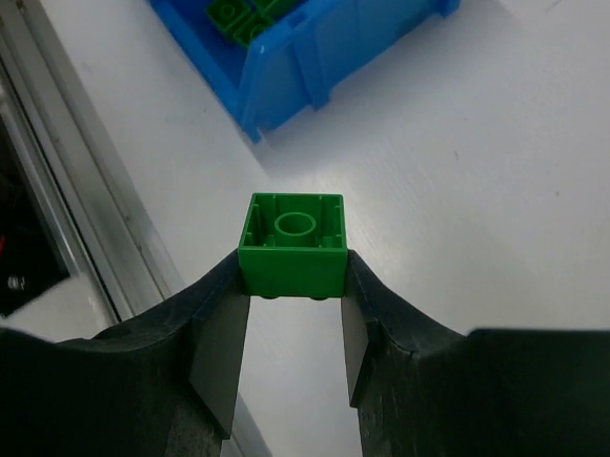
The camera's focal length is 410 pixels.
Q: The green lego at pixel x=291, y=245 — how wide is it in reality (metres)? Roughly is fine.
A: 0.03 metres.
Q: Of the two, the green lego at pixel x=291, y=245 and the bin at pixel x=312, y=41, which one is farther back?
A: The bin.
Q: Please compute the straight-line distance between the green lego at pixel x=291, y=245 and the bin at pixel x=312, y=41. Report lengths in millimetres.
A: 179 millimetres.
